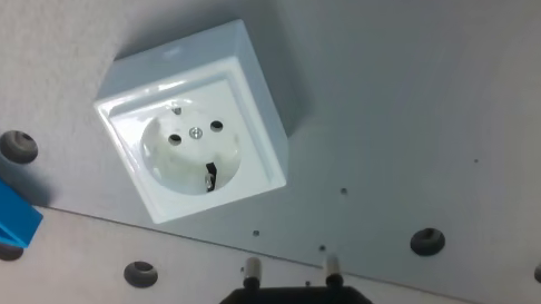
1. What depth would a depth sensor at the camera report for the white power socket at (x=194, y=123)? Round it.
Looks like 28 cm.
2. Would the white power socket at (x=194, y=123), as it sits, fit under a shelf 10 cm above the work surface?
Yes
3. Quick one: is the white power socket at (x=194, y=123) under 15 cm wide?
Yes
